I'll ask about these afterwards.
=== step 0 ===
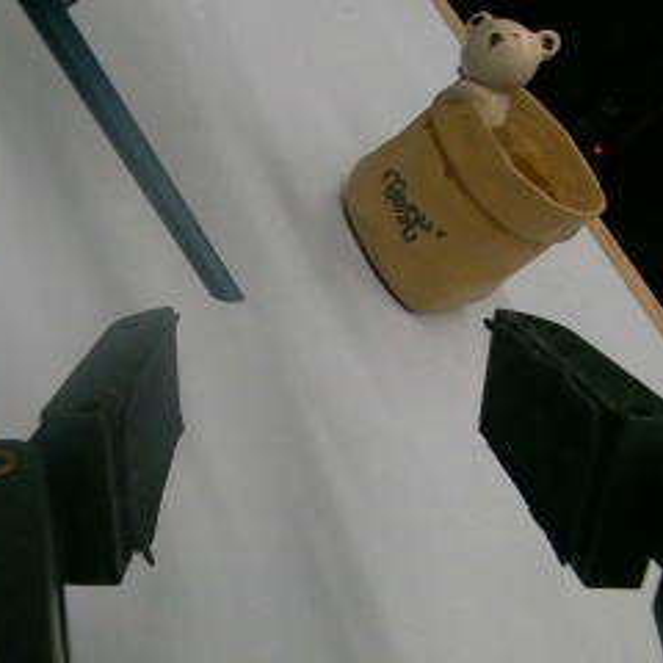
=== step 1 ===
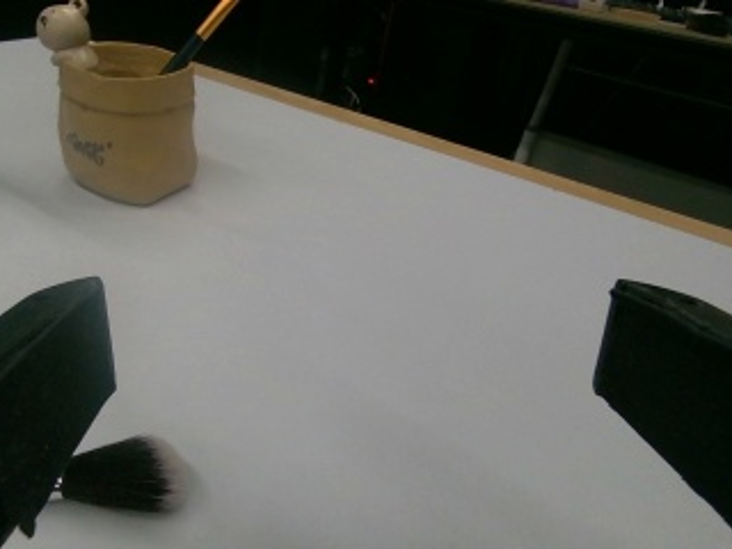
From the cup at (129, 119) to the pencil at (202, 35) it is 0.068 meters.
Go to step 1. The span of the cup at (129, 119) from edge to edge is 0.078 meters.
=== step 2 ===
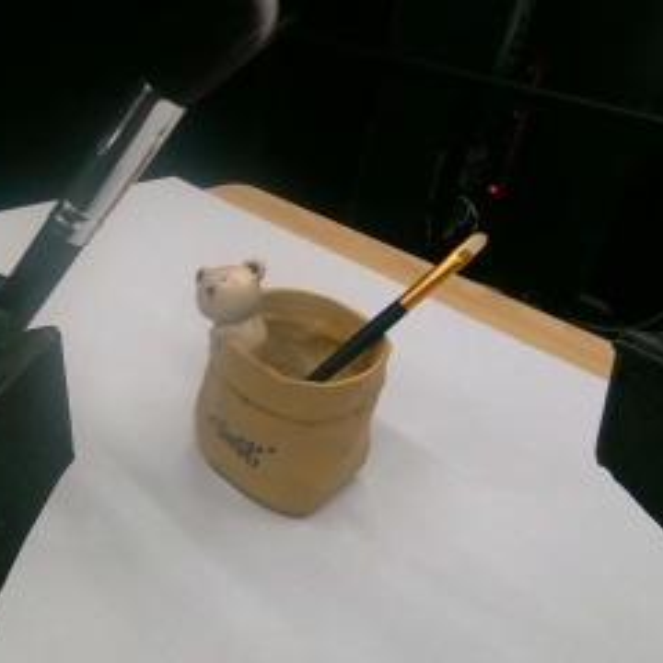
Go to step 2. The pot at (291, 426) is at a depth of 0.242 meters.
